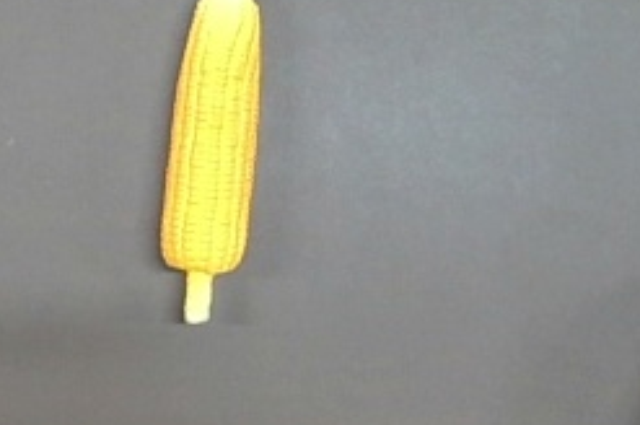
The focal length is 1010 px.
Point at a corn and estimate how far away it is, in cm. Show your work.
Pixel: (205, 193)
Opposite edges: (171, 129), (256, 138)
Size in the image = sqrt((256 - 171)^2 + (138 - 129)^2) = 85 px
Real size ≈ 4.7 cm
Distance = focal length * real size / size in the image = 1010 * 4.7 / 85 = 55.8 cm
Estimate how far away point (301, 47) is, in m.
0.58
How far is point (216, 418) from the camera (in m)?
0.61
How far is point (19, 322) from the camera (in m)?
0.60
